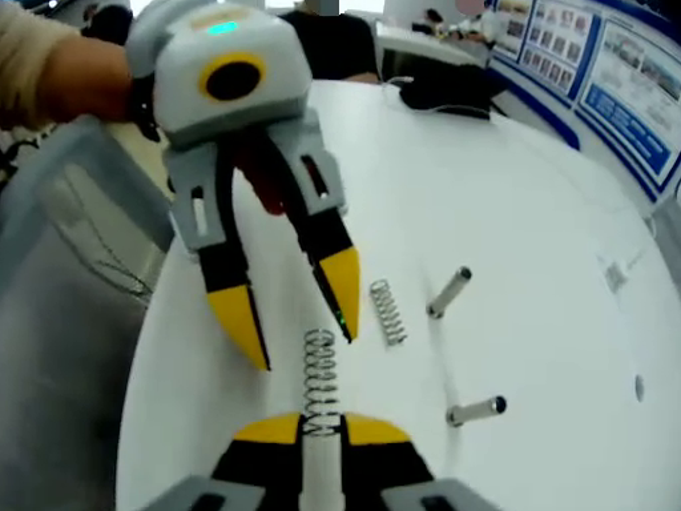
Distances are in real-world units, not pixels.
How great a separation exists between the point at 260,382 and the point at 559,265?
36.3 centimetres

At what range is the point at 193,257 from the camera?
12.8cm

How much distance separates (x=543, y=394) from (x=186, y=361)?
1.000 feet

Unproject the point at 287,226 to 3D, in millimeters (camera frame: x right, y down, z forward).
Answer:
(-50, -28, 266)

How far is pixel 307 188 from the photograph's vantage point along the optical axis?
0.139 meters

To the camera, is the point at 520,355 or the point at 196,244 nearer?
the point at 196,244

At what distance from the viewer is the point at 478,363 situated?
197 millimetres

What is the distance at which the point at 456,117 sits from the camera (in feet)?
1.670

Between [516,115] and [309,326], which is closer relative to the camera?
[309,326]

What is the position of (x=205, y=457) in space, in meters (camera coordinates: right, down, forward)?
(-0.090, 0.134, 0.136)

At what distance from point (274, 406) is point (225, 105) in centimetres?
18.1

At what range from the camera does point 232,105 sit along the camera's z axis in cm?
10.9

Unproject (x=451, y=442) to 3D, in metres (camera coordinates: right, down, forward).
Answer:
(0.083, 0.132, 0.158)

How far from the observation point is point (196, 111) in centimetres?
10.2

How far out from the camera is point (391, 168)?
34.6 centimetres

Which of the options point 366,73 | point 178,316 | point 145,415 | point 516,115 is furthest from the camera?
point 516,115

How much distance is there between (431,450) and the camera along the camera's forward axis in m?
0.154

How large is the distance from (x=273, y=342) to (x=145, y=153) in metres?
1.738

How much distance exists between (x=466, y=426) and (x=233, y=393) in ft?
0.568

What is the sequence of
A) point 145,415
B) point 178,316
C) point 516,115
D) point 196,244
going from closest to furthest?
point 196,244, point 145,415, point 178,316, point 516,115

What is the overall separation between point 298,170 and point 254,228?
13.7 cm

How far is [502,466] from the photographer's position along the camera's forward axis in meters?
0.144

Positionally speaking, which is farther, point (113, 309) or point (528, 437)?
point (113, 309)
